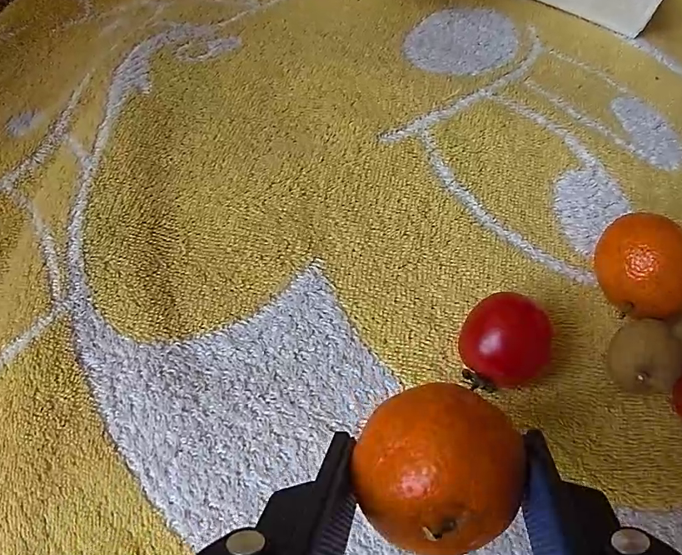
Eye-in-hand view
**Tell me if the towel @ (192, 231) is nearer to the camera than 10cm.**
no

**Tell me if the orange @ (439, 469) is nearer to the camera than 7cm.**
no

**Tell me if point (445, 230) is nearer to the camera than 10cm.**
no

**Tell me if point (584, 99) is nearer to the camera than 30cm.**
yes

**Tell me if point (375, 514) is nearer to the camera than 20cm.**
yes

